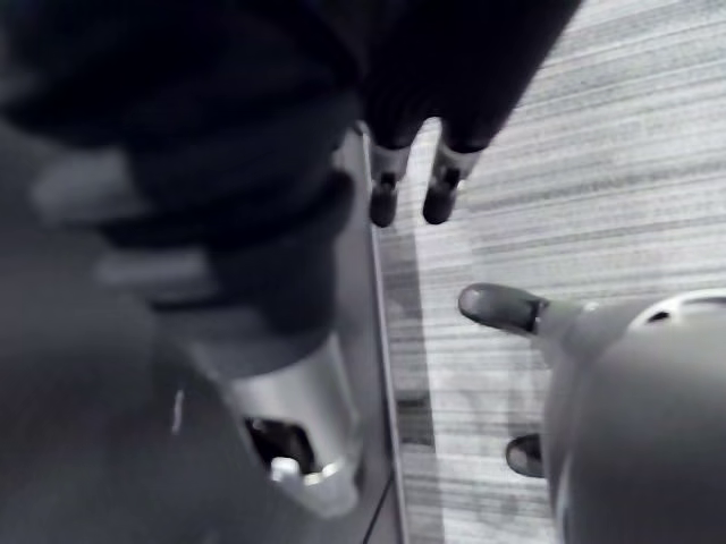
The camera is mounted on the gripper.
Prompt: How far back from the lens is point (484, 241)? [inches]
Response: Close to 22 inches.

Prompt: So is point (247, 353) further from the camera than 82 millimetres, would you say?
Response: No.

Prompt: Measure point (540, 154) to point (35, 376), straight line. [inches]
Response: About 24 inches apart.

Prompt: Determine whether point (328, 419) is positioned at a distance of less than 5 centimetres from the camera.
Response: No.

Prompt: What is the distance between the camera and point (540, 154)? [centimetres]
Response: The camera is 52 centimetres from point (540, 154).

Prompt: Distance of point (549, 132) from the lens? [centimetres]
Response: Somewhere near 52 centimetres.

